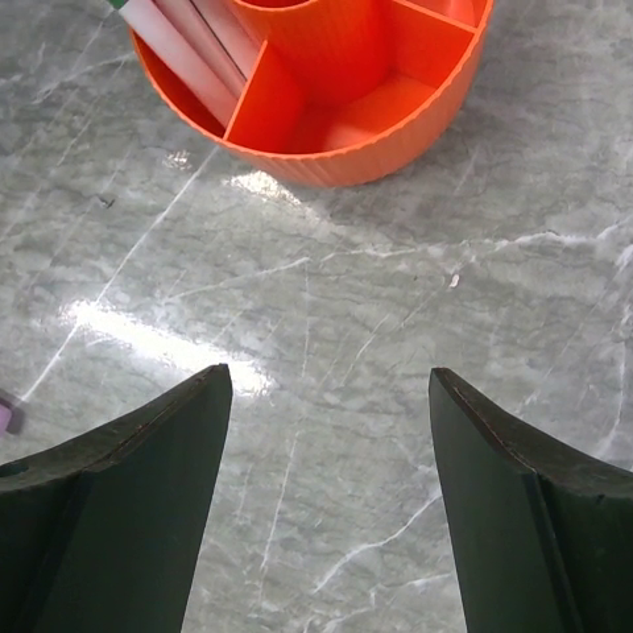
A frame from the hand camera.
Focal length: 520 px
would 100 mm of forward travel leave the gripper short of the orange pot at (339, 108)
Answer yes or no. Yes.
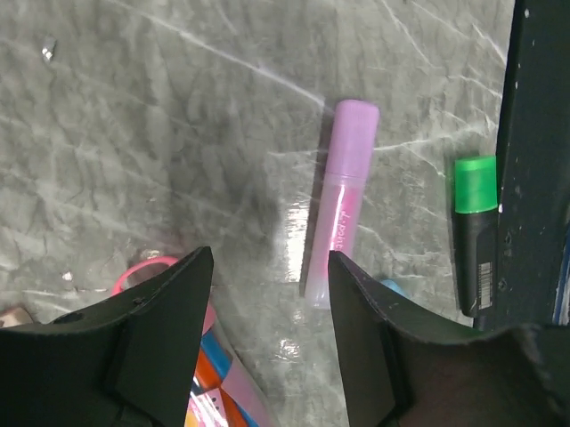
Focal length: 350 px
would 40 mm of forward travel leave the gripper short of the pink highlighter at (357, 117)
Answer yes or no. Yes.
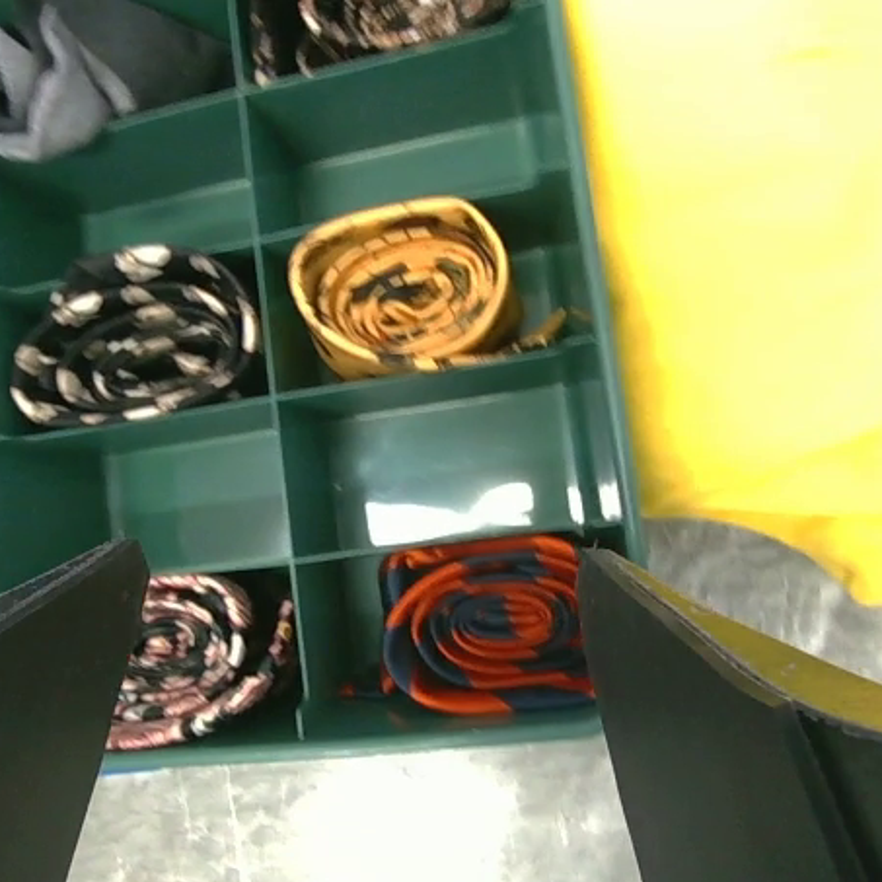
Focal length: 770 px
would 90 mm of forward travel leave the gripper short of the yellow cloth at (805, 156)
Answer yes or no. Yes.
